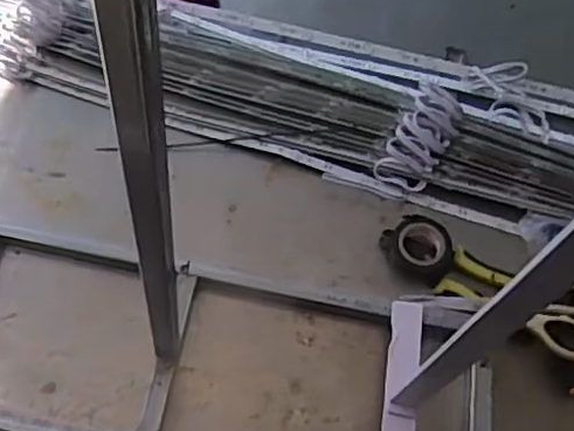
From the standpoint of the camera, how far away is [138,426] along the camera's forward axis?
59.6 cm

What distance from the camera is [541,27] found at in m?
0.878

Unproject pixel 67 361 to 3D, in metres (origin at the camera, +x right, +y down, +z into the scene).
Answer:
(-0.214, 0.142, 0.640)

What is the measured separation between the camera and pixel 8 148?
0.741m

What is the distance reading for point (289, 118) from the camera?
2.561 ft

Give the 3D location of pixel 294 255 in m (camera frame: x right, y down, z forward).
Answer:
(0.006, 0.042, 0.711)

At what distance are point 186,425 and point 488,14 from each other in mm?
641

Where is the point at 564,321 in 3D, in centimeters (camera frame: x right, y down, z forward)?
(25.8, 10.0, 67.0)

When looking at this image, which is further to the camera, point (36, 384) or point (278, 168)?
point (278, 168)

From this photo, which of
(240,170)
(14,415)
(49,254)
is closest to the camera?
(14,415)

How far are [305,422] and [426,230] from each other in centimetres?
23.3

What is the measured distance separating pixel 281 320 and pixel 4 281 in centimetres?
28.5

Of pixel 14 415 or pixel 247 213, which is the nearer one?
pixel 14 415

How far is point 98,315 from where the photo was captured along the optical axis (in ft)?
2.178

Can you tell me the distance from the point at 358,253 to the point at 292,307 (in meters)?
0.093

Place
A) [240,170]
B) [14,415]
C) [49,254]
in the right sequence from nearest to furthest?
[14,415] < [49,254] < [240,170]

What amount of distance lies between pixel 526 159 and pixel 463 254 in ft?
0.449

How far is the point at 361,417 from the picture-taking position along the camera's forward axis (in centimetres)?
64.7

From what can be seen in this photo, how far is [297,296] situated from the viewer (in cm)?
68.8

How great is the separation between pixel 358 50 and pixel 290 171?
0.191 m

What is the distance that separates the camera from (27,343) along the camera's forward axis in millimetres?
642

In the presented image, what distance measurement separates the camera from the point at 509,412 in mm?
644

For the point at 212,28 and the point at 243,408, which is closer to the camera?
the point at 243,408
